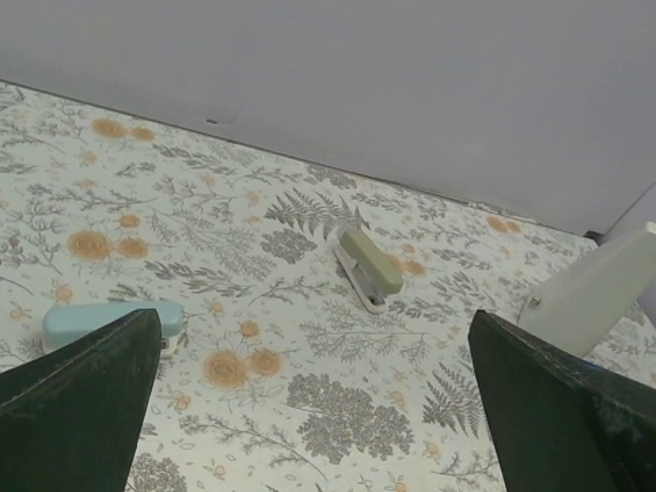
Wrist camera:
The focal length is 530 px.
Input: closer to camera: the spot at x=308, y=264 or the spot at x=549, y=375?
Output: spot at x=549, y=375
Input: The spot at x=505, y=364 vs the spot at x=126, y=86, which is nearer the lens?
Output: spot at x=505, y=364
Input: Which sits further from the lens, the spot at x=355, y=127 or the spot at x=478, y=347?
Output: spot at x=355, y=127
Input: The spot at x=355, y=127 to the spot at x=234, y=303, how far (cm)? Number only.
Output: 37.7
Input: How much distance separates the camera from the spot at x=234, y=303 (cm)? Number only.
Output: 53.5
Input: What is the true 3D distance from the spot at x=549, y=375 to the spot at x=505, y=364 (cm)? Number only.
Output: 2.4
